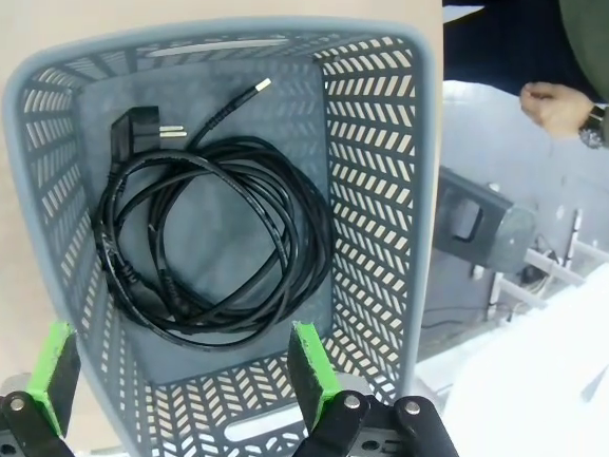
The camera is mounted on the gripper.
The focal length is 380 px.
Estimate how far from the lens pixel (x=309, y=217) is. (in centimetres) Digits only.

34.6

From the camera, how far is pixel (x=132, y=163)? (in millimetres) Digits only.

271

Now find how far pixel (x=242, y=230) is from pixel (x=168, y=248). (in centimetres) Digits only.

6.8

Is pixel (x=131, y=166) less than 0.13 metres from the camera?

no

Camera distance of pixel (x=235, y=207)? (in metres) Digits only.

0.330

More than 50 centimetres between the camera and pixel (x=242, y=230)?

no

